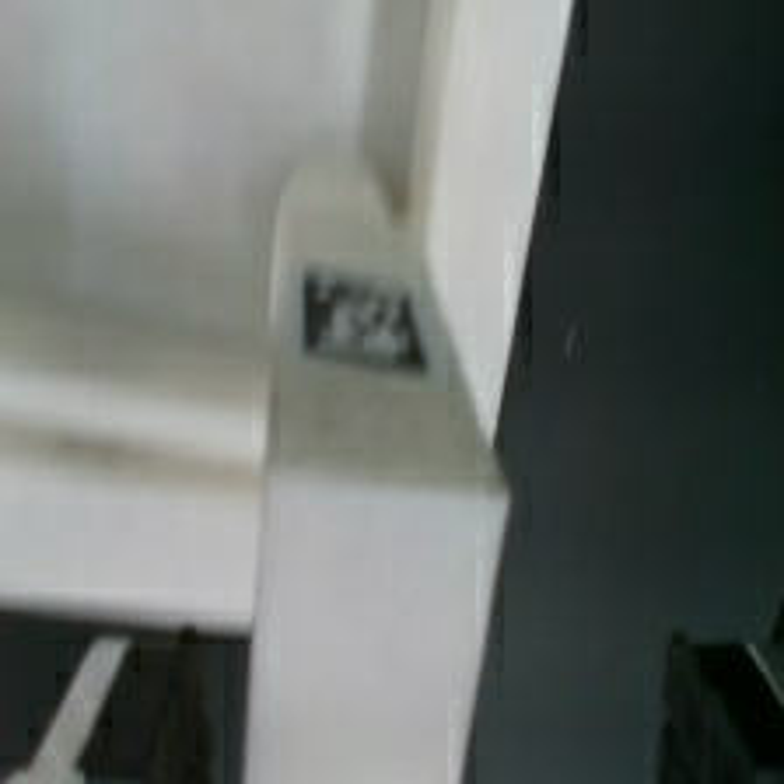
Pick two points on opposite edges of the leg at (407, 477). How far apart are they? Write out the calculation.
Physical size ≈ 3.0 cm
Edges: (268, 470), (502, 483)
Size in pixels = √((502 − 268)² + (483 − 470)²) = 234 px
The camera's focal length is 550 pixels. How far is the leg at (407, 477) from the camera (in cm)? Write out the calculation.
Distance from the camera = focal length × physical size ÷ size in pixels = 550 × 3.0 ÷ 234 = 7.1 cm
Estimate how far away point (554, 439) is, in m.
0.189
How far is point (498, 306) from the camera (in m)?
0.141
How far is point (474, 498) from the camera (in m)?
0.071
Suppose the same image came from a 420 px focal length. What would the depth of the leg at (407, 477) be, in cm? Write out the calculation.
Distance from the camera = focal length × physical size ÷ size in pixels = 420 × 3.0 ÷ 234 = 5.4 cm
